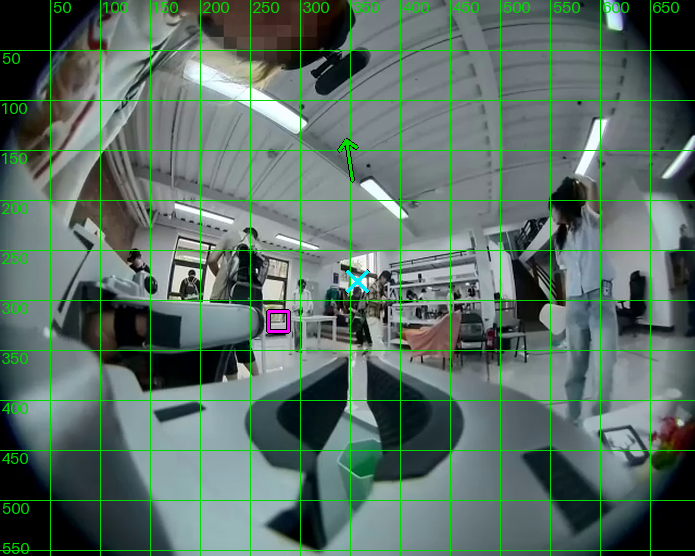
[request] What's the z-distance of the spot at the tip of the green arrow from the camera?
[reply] It's roughly 1.72m from the lens.
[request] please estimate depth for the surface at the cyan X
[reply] The surface at the cyan X sits about 6.22m away.
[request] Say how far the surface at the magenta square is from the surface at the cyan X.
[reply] It's about 3.24m.
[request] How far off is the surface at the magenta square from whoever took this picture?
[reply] 5.34m, roughly.
